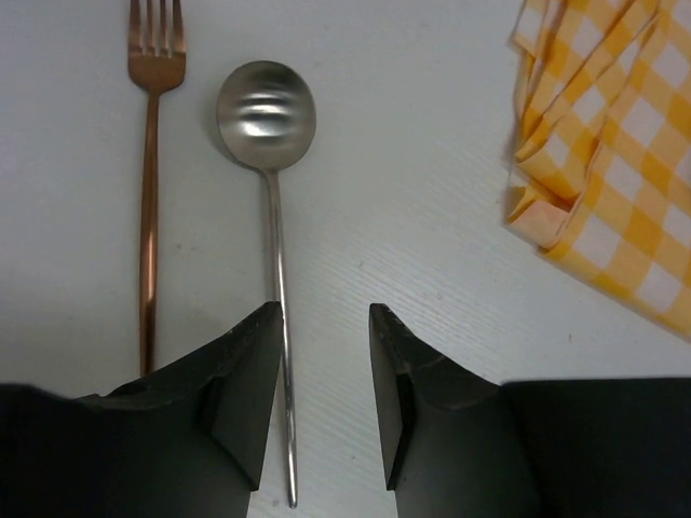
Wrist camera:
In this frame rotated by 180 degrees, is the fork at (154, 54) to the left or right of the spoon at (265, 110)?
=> Right.
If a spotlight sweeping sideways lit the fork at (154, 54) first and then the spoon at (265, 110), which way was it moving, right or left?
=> Right.
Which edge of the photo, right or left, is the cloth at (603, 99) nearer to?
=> Right.
